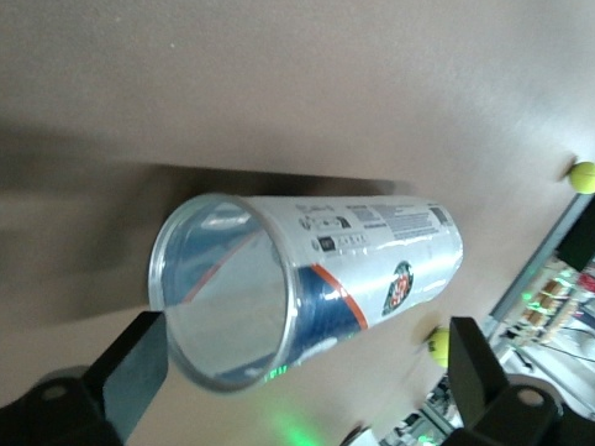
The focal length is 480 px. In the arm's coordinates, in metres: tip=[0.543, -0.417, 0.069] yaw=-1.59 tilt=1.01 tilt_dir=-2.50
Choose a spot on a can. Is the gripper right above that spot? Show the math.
Can: pixel (262, 282)
Going straight down, the gripper lands at: (285, 318)
Gap right in the image ~ 0.009 m, ignoring height (the point only appears left of the landing spot because of the viewpoint)
Gap up in the image ~ -0.025 m, ignoring height (the point only appears above the landing spot because of the viewpoint)
Image right, in the arm's axes = (cos(yaw), sin(yaw)) = (cos(-1.59), sin(-1.59)) = (-0.019, -1.000)
Image up, in the arm's axes = (-sin(yaw), cos(yaw)) = (1.000, -0.019)
Move = gap right * image right + gap up * image up = 0.009 * (-0.019, -1.000) + (-0.025) * (1.000, -0.019) = (-0.025, -0.009) m
New position = tip + move = (0.543, -0.417) + (-0.025, -0.009) = (0.518, -0.426) m
Length of the move = sqrt((-0.025)**2 + (-0.009)**2) = 0.027 m
Lined up (within 0.02 m)? 0.027 >= 0.02, so no
